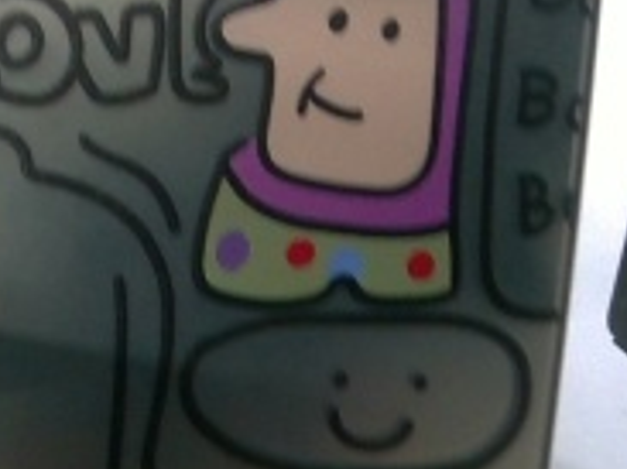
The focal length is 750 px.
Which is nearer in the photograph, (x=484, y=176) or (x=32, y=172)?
(x=32, y=172)

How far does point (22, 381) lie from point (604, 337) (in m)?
0.118

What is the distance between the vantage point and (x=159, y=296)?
8.7 cm

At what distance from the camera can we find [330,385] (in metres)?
0.094

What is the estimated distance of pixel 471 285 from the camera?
85 millimetres

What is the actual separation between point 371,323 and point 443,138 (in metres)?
0.024

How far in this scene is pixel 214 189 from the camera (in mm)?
74

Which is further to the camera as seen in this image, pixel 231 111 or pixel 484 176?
pixel 484 176

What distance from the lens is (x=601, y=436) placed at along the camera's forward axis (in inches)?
5.87

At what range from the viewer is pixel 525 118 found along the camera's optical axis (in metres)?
0.097

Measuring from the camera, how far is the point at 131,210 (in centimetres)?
7.2

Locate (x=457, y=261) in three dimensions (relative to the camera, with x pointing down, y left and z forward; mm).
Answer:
(3, -16, 89)

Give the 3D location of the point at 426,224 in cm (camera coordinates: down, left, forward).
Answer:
(-0.1, -1.3, 9.5)

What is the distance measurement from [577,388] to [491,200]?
74 millimetres

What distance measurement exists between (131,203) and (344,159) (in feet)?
0.078

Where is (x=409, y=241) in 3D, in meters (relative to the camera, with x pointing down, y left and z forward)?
(0.001, -0.011, 0.095)

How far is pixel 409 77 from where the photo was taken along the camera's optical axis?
0.079 metres

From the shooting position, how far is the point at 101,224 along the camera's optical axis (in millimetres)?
71

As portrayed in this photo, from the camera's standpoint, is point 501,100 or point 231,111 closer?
point 231,111

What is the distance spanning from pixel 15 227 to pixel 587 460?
0.118 metres

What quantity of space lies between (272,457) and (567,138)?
5.4cm
